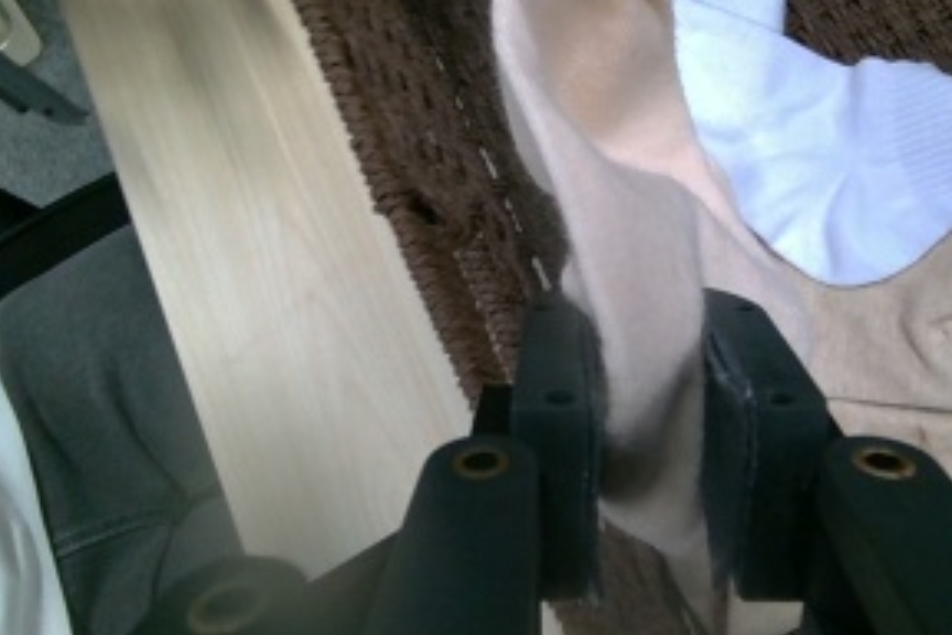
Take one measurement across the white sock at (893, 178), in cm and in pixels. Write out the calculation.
Actual size ≈ 8.2 cm
Edge pixels: (846, 281), (942, 74)
Apparent size = √((942 − 846)² + (281 − 74)²) = 228 px
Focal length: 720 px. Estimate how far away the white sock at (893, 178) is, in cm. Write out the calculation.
Depth = focal length × actual size / apparent size = 720 × 8.2 / 228 = 25.9 cm
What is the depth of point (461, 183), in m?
0.25
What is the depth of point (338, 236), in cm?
32.0
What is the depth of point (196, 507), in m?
0.44
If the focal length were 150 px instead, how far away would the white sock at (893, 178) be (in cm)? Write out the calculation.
Depth = focal length × actual size / apparent size = 150 × 8.2 / 228 = 5.4 cm
